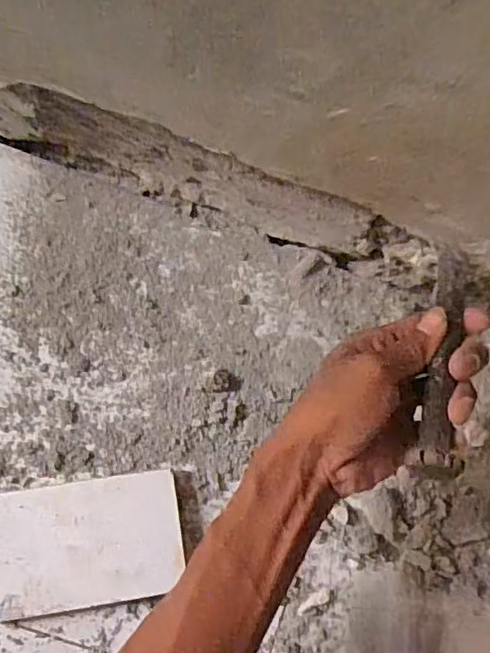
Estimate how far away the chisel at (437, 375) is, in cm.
33.5
